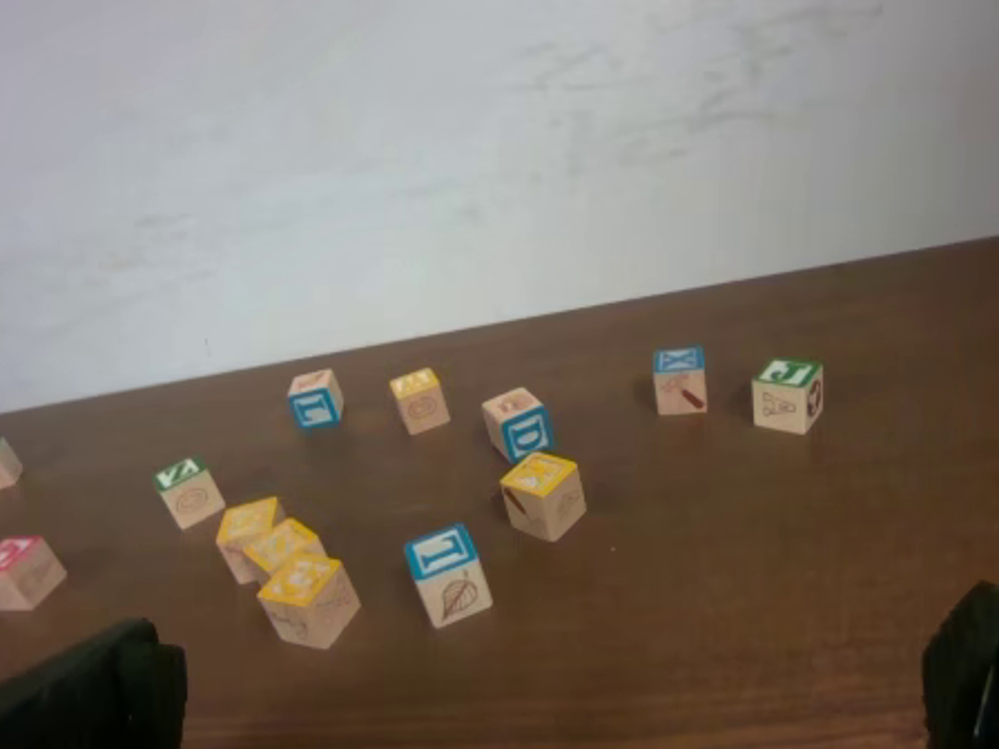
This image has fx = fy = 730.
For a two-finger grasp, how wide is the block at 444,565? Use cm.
Approx. 2.9 cm.
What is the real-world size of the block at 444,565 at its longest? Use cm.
Approx. 4.1 cm.
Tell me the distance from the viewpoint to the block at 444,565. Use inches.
Approx. 13.0 in.
